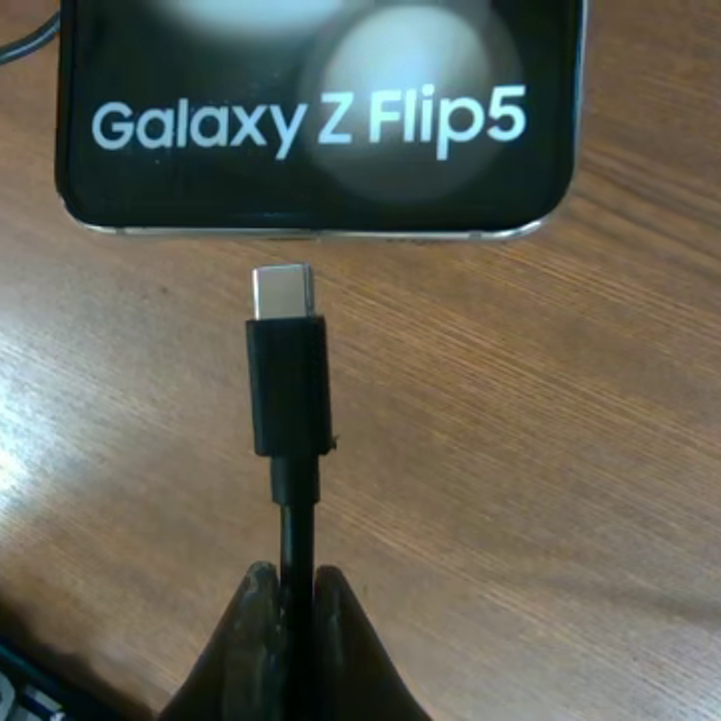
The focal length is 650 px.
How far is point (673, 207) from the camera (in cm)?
28.8
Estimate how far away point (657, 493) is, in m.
0.287
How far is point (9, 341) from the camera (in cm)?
37.4
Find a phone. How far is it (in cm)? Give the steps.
Position in the image: (267, 117)
Endpoints: (59, 119), (577, 119)
Span in pixels = 577 − 59 = 518 px
True span ≈ 7.1 cm
Distance = focal length × true span / span in pixels = 650 × 7.1 / 518 = 8.9 cm
